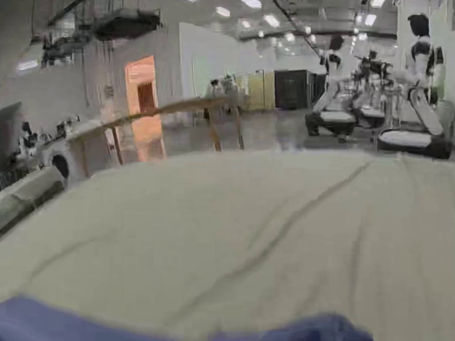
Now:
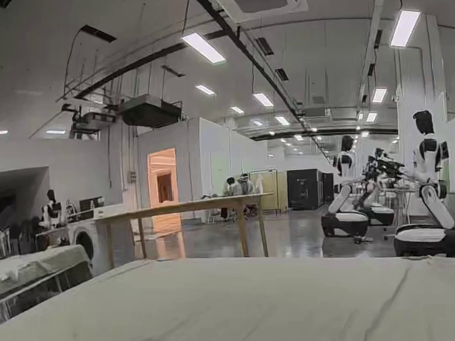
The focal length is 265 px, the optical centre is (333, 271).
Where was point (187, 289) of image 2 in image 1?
[144, 188]
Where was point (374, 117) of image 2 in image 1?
[373, 20]
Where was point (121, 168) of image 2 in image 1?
[98, 85]
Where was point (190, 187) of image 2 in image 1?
[171, 92]
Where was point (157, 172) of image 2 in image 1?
[136, 82]
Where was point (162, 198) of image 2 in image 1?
[143, 106]
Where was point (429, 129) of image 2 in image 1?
[425, 33]
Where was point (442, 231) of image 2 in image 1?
[429, 136]
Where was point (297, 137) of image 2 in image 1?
[289, 37]
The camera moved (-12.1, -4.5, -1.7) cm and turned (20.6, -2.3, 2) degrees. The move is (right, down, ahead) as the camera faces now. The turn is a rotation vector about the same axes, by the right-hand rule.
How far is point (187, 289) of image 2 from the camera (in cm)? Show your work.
Match in image 1: (144, 188)
Lens distortion: too large to triangulate
Estimated depth ≈ 83.3 cm
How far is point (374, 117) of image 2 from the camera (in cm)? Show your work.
Match in image 1: (373, 20)
Lens distortion: too large to triangulate
Estimated depth ≈ 775.0 cm
